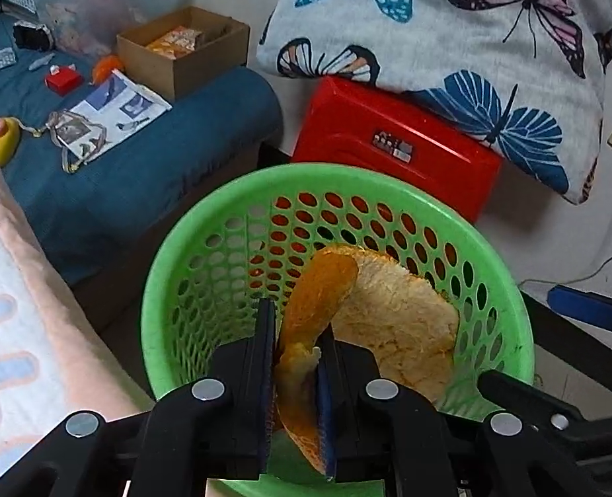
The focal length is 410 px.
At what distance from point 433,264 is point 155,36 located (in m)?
0.914

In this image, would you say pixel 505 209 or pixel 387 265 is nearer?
pixel 387 265

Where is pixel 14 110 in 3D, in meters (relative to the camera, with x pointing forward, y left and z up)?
(0.733, 0.682, 0.310)

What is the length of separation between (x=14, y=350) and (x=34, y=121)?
0.758 meters

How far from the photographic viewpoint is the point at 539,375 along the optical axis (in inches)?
38.18

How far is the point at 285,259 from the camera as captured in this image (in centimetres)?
39.5

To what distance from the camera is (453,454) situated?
0.069 meters

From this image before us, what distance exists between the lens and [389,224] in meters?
0.358

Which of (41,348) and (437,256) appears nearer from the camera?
(41,348)

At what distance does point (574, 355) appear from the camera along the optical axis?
0.963 meters

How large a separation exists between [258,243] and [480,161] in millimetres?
307

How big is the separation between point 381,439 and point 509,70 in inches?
20.41

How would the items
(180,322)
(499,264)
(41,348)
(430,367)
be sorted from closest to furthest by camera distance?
(430,367)
(41,348)
(180,322)
(499,264)

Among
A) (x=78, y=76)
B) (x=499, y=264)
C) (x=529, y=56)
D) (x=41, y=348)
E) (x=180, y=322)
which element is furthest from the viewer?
(x=78, y=76)

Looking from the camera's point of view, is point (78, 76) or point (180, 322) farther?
point (78, 76)

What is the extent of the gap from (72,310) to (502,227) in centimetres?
86.7

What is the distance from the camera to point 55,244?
0.600 meters

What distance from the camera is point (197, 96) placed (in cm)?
83.5

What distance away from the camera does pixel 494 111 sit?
1.485ft

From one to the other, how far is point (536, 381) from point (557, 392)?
8.5cm

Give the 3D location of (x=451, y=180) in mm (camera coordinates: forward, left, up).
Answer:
(500, -189, 85)

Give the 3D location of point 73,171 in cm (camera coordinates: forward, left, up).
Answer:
(66.9, 44.0, 13.8)

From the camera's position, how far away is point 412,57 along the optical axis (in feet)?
1.571
